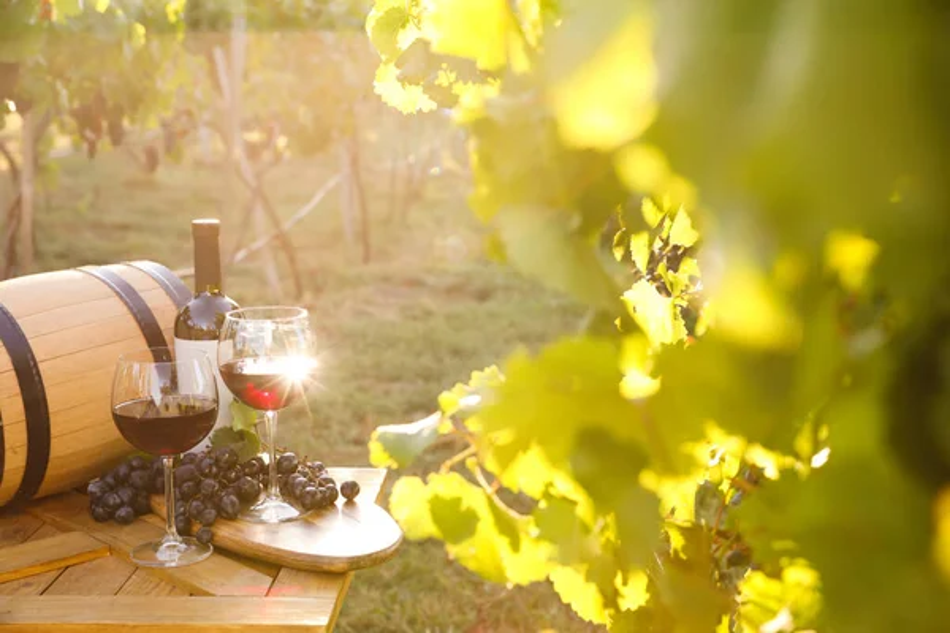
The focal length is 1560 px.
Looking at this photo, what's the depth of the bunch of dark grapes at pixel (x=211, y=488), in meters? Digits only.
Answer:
1.596
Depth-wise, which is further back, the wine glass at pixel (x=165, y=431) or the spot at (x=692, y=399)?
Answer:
wine glass at pixel (x=165, y=431)
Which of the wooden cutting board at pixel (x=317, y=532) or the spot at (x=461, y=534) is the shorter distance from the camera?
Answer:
spot at (x=461, y=534)
